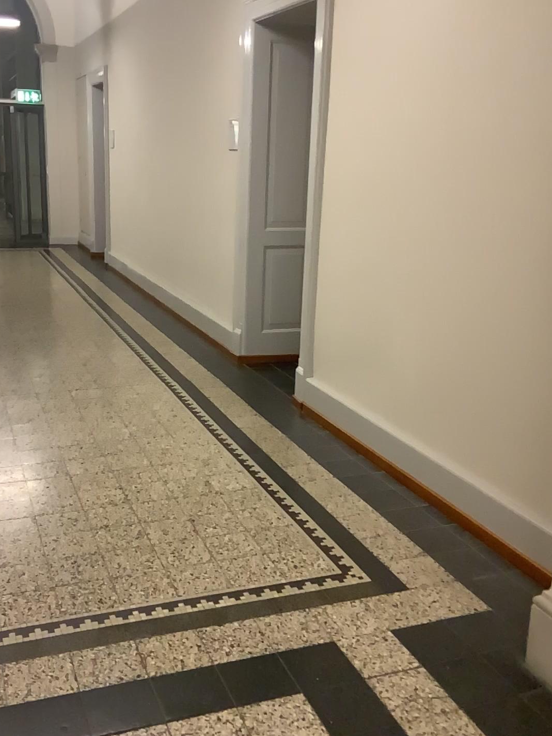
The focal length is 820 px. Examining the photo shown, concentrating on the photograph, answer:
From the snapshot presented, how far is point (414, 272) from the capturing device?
382 centimetres

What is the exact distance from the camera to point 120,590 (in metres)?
2.87

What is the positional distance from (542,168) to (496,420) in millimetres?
993

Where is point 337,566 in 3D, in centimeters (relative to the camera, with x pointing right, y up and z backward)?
(23, -74, -310)

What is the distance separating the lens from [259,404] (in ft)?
16.3

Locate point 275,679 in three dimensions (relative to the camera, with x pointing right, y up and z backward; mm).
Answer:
(-2, -908, -2430)

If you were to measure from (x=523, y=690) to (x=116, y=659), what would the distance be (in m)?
1.20

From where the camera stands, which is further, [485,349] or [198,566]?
[485,349]

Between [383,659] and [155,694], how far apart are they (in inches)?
27.6

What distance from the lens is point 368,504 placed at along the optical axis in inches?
144

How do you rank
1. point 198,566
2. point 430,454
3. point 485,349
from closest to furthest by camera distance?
point 198,566 < point 485,349 < point 430,454

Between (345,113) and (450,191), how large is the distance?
3.46ft

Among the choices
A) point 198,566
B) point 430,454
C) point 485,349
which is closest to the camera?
point 198,566

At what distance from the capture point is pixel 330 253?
15.1ft

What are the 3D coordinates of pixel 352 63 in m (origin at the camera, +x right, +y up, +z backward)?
(0.40, 1.56, -4.19)

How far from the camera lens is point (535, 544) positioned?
309cm

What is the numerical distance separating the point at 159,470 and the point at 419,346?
136 centimetres

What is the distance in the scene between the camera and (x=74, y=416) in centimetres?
460

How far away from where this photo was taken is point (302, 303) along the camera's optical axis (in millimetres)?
4948

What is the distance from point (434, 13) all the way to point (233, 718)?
9.48ft

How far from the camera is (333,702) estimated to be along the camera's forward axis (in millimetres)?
2346
